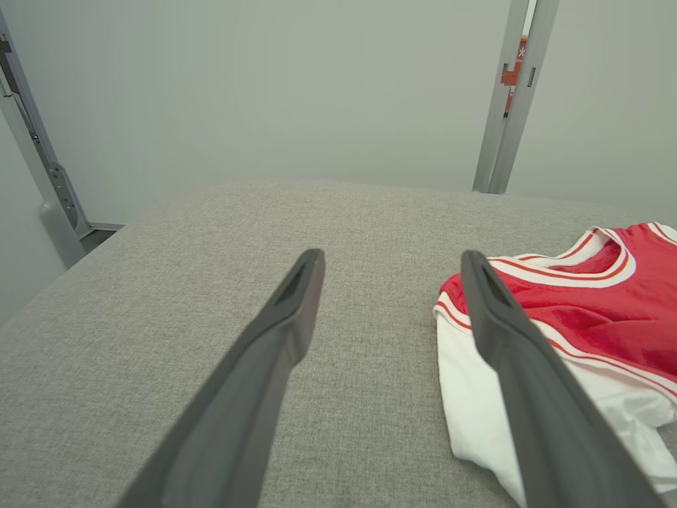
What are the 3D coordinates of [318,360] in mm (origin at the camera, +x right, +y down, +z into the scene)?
(-12, 68, 224)

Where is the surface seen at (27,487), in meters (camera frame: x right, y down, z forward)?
(-0.151, 0.114, 0.179)

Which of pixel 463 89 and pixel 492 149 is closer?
pixel 463 89

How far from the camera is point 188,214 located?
1.305 feet

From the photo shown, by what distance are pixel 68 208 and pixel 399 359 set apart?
0.99 metres

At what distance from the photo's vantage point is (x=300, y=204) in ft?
1.31

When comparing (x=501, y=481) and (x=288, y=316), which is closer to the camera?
(x=288, y=316)

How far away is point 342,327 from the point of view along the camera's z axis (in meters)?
0.24

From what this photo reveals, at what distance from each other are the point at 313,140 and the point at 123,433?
2.097 ft

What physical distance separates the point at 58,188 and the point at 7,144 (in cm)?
32.0

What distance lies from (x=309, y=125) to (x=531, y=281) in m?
0.59

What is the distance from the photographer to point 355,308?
256 millimetres

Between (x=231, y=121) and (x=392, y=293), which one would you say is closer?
(x=392, y=293)

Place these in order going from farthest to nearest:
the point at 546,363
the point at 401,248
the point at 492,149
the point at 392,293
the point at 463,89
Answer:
the point at 492,149
the point at 463,89
the point at 401,248
the point at 392,293
the point at 546,363

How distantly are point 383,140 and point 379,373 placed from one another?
1.940 feet

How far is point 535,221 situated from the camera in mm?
358

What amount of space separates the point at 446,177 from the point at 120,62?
0.70 metres

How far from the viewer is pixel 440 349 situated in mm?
210

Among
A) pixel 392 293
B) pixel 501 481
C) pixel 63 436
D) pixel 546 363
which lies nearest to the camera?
pixel 546 363

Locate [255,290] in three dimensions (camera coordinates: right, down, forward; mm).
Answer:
(-63, 28, 280)

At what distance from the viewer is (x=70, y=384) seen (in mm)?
224

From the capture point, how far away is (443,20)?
0.57m

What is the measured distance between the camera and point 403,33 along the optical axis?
598 mm
